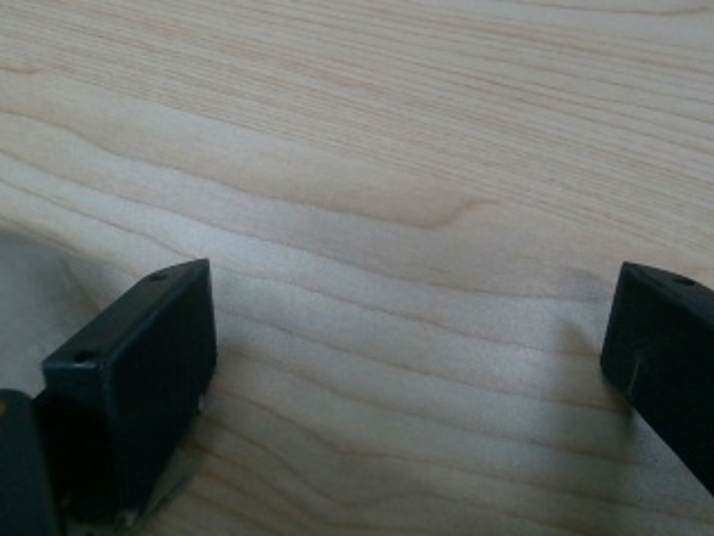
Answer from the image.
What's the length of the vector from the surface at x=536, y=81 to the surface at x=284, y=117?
7.2cm
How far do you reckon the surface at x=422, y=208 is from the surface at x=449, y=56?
5.4cm
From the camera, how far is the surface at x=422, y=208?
11.8cm
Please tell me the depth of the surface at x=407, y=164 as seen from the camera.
12.4cm
